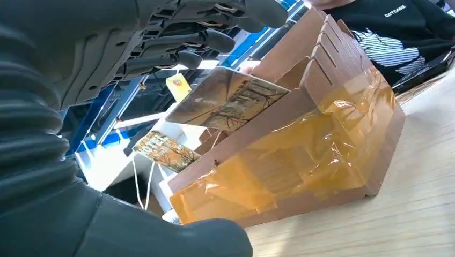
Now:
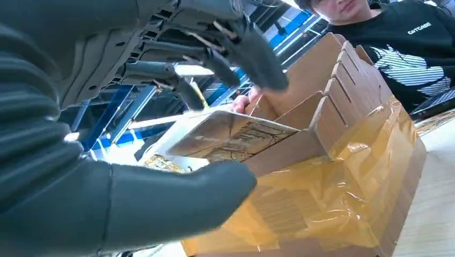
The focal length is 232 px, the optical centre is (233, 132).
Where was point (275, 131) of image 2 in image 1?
[268, 92]
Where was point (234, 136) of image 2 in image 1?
[231, 98]
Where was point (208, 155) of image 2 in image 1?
[206, 121]
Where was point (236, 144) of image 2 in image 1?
[233, 108]
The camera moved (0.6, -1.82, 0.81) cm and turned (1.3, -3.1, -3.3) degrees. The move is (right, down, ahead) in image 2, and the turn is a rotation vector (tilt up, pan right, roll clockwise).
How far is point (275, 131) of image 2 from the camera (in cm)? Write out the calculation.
In image 1: (268, 92)
Lens distortion: small
Corrected for the turn = (268, 92) rotated by (-1.3, 3.1, 3.3) degrees = (283, 99)
Parallax in y = 99 - 131 = -32 px
Pixels from centre = 99 - 132 = -33 px
Depth = (focal length · move down - pixels from centre · move ahead) / parallax = (232 · (-1.82) - (-33) · 0.81) / (-32) = (-422.24 - (-26.73)) / (-32) = -395.51 / (-32) = 12.4 cm
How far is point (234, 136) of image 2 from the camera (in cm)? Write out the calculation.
In image 1: (231, 98)
Lens distortion: small
Corrected for the turn = (231, 98) rotated by (-1.3, 3.1, 3.3) degrees = (245, 104)
Parallax in y = 104 - 136 = -32 px
Pixels from centre = 104 - 132 = -28 px
Depth = (focal length · move down - pixels from centre · move ahead) / parallax = (232 · (-1.82) - (-28) · 0.81) / (-32) = (-422.24 - (-22.68)) / (-32) = -399.56 / (-32) = 12.5 cm
